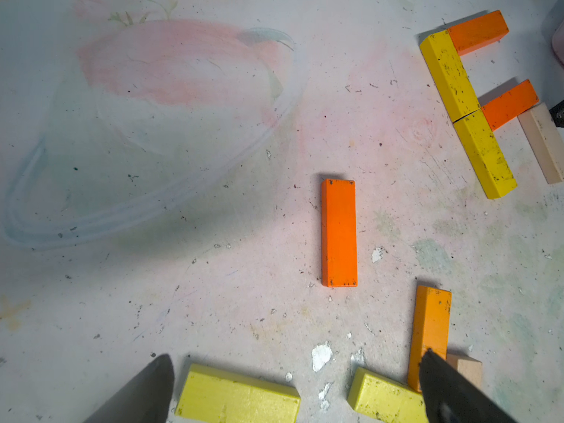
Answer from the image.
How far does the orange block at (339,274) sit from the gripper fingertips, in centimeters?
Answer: 12 centimeters.
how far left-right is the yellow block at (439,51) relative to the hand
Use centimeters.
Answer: 15 centimeters right.
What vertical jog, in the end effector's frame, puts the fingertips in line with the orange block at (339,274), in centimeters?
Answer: 5 centimeters down.
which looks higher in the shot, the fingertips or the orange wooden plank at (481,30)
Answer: The orange wooden plank at (481,30).
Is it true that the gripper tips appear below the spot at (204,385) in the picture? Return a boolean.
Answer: False.
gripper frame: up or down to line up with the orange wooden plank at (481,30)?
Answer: Up.
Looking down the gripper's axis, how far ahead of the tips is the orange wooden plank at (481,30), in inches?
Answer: 11 inches.
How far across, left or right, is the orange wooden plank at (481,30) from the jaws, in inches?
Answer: 8 inches right.
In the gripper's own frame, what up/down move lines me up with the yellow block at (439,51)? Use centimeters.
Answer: 11 centimeters up.
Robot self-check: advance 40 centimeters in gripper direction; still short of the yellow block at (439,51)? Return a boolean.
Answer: False
